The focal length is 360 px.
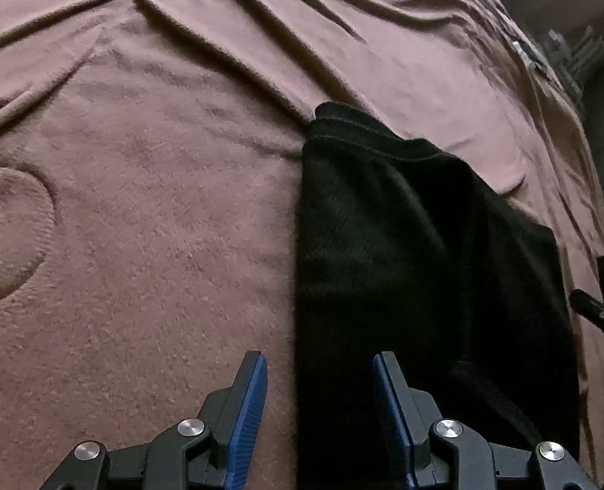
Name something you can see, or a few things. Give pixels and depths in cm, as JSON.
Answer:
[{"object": "black folded fabric garment", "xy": [422, 272], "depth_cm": 14.5}, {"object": "brown soft bed cover", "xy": [95, 191], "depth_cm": 11.0}]

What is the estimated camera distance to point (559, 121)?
41.7cm

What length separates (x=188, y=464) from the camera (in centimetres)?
6.4

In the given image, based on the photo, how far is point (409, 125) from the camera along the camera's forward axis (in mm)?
221

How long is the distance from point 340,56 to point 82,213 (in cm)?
19.0

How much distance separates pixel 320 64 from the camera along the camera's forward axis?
190 millimetres

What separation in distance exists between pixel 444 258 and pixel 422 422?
94mm

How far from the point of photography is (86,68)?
124mm

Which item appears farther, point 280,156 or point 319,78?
point 319,78

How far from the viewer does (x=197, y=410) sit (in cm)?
10.1

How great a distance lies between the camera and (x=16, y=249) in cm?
8.9

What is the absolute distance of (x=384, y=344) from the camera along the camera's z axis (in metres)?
0.129

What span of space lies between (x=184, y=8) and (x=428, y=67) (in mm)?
221

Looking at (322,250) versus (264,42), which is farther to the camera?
(264,42)

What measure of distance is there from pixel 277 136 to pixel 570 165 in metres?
0.509

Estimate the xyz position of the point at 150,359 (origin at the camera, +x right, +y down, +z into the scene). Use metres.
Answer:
(-0.049, 0.036, 0.101)

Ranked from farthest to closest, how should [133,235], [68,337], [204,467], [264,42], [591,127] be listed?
[591,127] → [264,42] → [133,235] → [68,337] → [204,467]

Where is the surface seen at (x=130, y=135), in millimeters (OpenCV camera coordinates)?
(-69, -45, 124)
